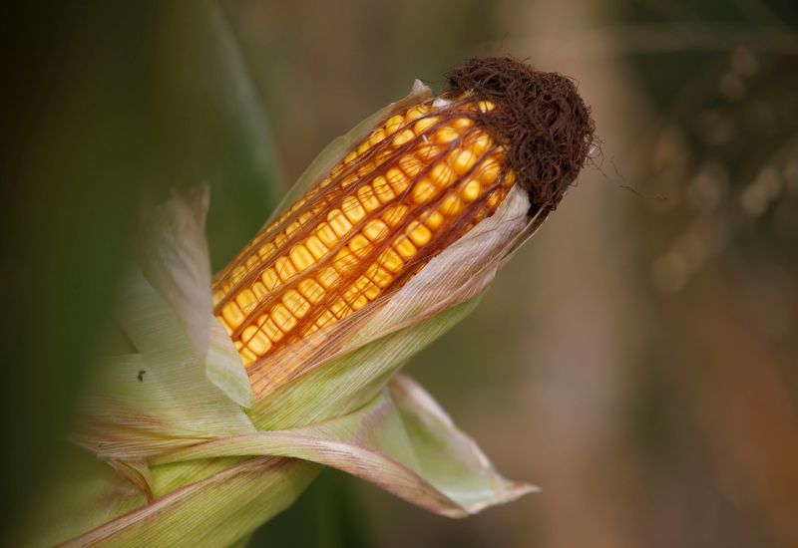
How far should the jaws open to grab the green husk leaf at pixel (386, 451)?
a. 16 millimeters b. 33 millimeters
-> b.
Work out how far the green husk leaf at pixel (386, 451) is from the camera's viewpoint.
a. 201 millimeters b. 503 millimeters c. 797 millimeters d. 318 millimeters
-> d.
Please estimate how far the corn cob at pixel (372, 221) lies from the green husk leaf at pixel (386, 451).
a. 33 millimeters b. 8 millimeters c. 16 millimeters d. 69 millimeters
-> d.
